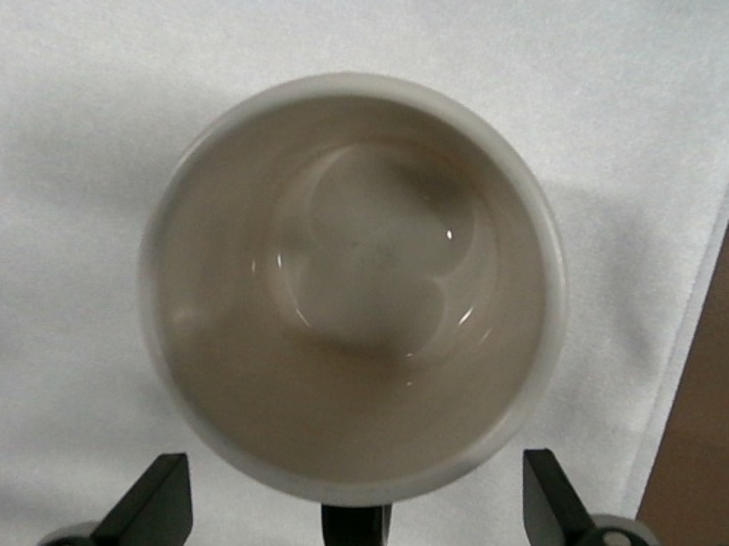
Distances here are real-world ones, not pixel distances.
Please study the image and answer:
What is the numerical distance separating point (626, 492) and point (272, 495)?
13.0 cm

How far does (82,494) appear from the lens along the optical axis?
22.3cm

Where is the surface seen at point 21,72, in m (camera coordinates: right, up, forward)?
(-0.128, 0.075, 0.214)

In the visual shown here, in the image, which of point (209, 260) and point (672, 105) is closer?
point (209, 260)

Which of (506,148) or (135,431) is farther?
(135,431)

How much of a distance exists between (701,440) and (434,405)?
11.1 centimetres

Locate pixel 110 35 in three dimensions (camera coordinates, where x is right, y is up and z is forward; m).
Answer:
(-0.093, 0.087, 0.208)

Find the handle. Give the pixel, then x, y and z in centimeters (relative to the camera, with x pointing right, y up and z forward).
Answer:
(358, 530), at (-0.1, -7.0, 15.6)

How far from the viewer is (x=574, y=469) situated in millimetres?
201

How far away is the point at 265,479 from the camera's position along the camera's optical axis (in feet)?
0.428

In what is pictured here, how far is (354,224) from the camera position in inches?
8.06

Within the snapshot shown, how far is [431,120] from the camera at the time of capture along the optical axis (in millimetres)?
160

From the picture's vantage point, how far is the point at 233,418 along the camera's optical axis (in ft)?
0.454

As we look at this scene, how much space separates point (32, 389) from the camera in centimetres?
22.3

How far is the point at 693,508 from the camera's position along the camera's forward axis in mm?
204

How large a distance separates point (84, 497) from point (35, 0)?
0.187 meters

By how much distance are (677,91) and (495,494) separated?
15.5cm
